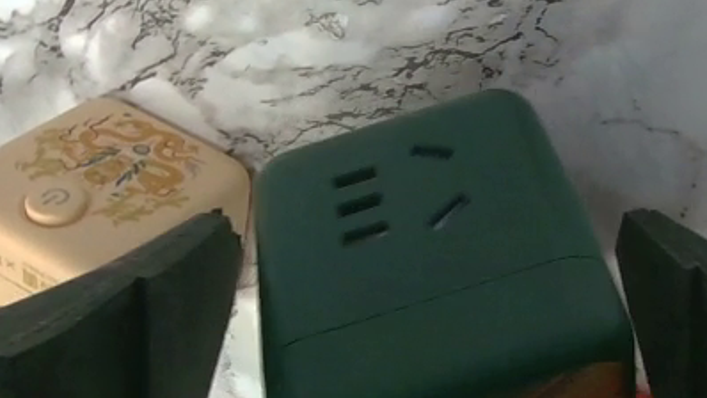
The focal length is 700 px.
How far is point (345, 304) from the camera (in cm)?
11.1
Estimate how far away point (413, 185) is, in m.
0.125
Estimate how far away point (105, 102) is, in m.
0.200
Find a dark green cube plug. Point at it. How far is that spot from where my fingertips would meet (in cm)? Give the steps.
Where the fingertips would meet: pixel (427, 231), depth ≈ 14.9 cm
Dark green cube plug: pixel (448, 334), depth ≈ 10.4 cm
Ahead = object depth − fingertip depth = 10.4 − 14.9 = -4.5 cm
Right of the fingertips ≈ 0.5 cm
Down from the fingertips ≈ 1.0 cm
Straight-line distance = √(ahead² + right² + down²) = √((-4.5)² + 0.5² + 1.0²) = 4.6 cm
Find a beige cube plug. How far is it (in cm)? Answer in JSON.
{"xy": [66, 198], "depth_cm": 16.5}
